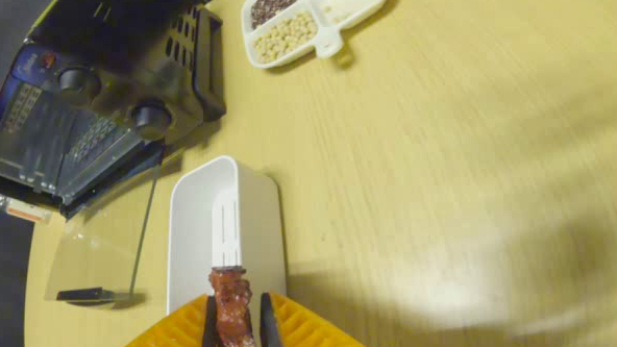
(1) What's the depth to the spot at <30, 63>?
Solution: About 17.2 centimetres.
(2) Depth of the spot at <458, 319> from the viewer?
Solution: About 14.8 centimetres.
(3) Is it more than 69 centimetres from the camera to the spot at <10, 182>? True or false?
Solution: False.
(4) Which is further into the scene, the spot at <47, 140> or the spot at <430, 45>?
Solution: The spot at <47, 140>.
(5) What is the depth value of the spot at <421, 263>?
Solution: About 17.3 centimetres.
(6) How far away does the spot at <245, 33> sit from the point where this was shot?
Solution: About 31.8 centimetres.
